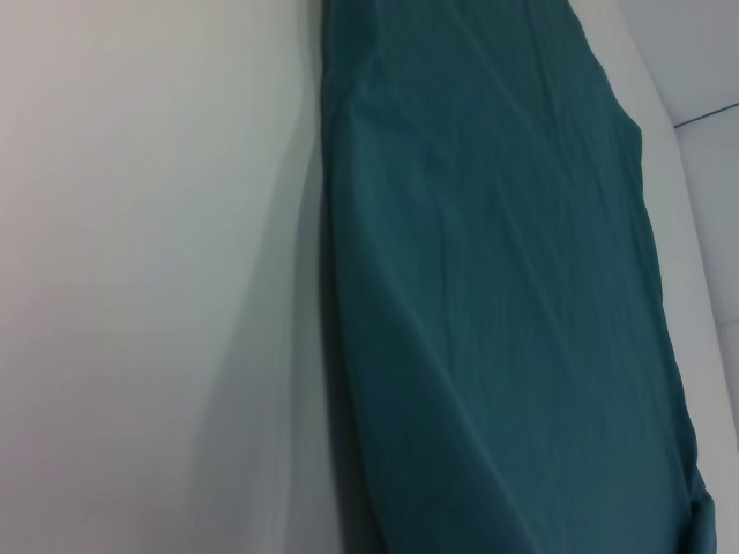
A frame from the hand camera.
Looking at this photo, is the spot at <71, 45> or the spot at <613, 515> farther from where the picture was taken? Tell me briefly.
Looks like the spot at <613, 515>.

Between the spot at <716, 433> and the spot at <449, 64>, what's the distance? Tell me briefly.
Around 59.7 cm, point to point.

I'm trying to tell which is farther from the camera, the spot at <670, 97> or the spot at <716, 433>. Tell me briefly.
the spot at <670, 97>

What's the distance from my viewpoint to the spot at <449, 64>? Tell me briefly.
39.1 cm from the camera.

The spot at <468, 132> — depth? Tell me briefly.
Roughly 38.7 cm from the viewpoint.

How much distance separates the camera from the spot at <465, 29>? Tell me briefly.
Approximately 42.8 cm.

